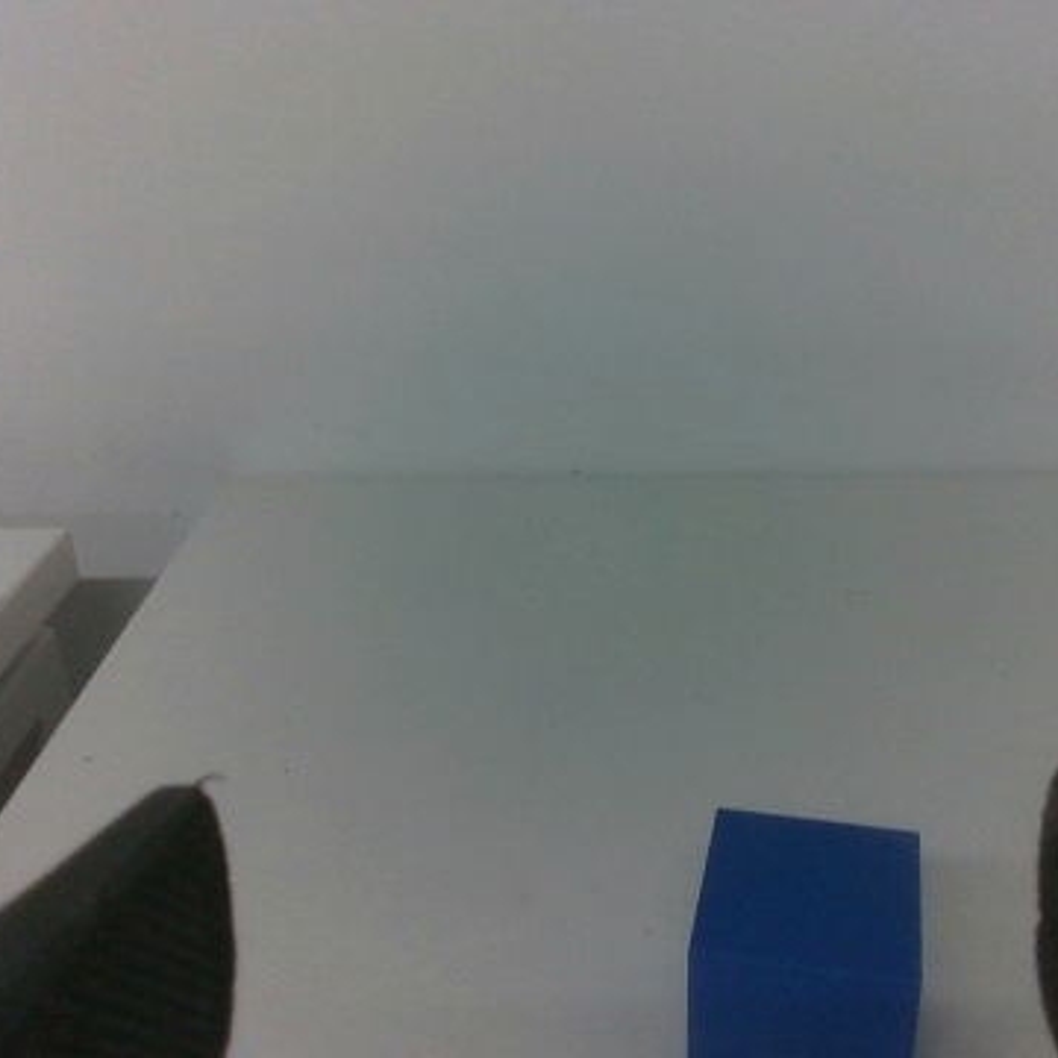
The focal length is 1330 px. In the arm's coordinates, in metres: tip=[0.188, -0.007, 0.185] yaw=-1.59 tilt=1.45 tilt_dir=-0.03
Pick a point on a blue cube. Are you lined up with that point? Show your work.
Blue cube: pixel (809, 927)
Going straight down, the gripper lands: below the image
Gap right in the image ≈ 0.048 m
Gap up in the image ≈ 0.128 m
Image right, in the arm's axes = (cos(yaw), sin(yaw)) = (cos(-1.59), sin(-1.59)) = (-0.019, -1.000)
Image up, in the arm's axes = (-sin(yaw), cos(yaw)) = (1.000, -0.019)
Move = gap right × image right + gap up × image up = 0.048 × (-0.019, -1.000) + 0.128 × (1.000, -0.019) = (0.127, -0.050) m
Target = tip + move = (0.188, -0.007) + (0.127, -0.050) = (0.315, -0.057) m
Length of the move = √(0.127² + (-0.050)²) = 0.136 m
Lined up (within 0.02 m)? 0.136 ≥ 0.02, so no
